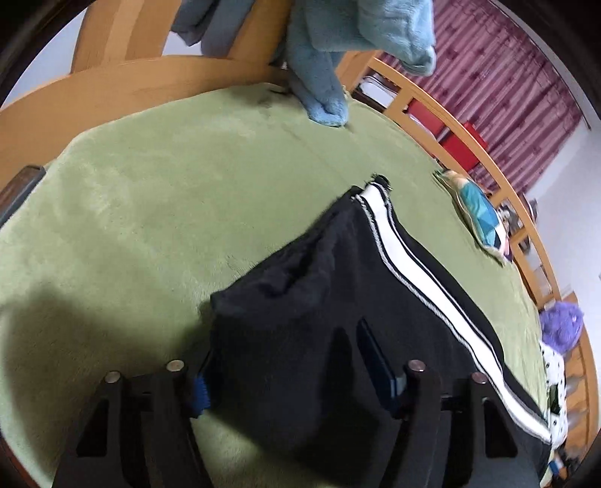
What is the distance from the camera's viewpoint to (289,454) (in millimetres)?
78

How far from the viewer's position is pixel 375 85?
4.505ft

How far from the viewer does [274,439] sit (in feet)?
0.265

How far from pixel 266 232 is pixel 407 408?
5.12 inches

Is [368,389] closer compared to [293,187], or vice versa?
[368,389]

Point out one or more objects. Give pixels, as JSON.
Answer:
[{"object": "wooden footboard", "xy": [112, 82]}, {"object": "blue plush blanket", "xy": [326, 56]}]

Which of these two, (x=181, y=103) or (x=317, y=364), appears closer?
(x=317, y=364)

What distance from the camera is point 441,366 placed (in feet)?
0.496

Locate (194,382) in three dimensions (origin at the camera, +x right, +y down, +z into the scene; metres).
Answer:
(-0.035, 0.042, 0.066)

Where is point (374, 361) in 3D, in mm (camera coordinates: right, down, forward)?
(33, 43, 89)

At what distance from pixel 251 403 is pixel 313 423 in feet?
0.105

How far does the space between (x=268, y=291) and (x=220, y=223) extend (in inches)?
2.15

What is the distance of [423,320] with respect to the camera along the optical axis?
167mm

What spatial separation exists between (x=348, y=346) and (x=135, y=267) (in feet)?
0.397

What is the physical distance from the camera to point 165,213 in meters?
0.118

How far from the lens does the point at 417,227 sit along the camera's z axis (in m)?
0.313

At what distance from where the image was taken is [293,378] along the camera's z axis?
0.327 feet
